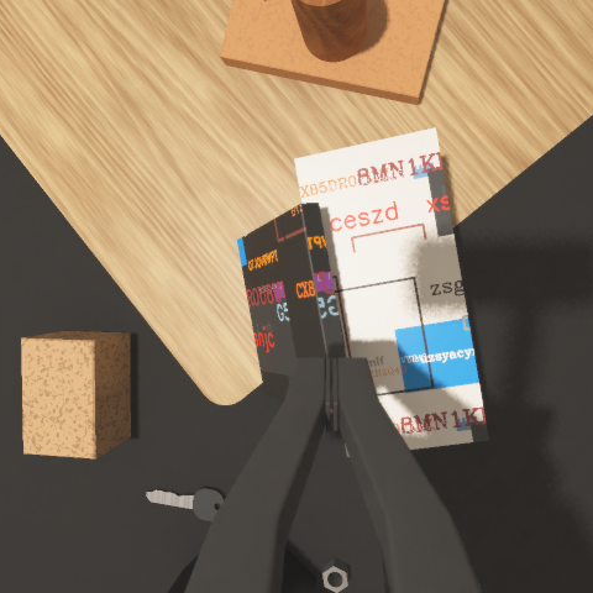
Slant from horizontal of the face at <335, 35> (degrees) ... 90°
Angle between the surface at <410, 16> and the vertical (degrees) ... 90°
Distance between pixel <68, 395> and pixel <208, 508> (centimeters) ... 9.7 cm
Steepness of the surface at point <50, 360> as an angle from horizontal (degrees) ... 0°
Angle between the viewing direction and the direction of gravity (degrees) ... 12°
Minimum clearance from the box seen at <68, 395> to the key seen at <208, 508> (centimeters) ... 3.3 cm
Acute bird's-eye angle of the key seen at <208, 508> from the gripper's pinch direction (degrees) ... 6°
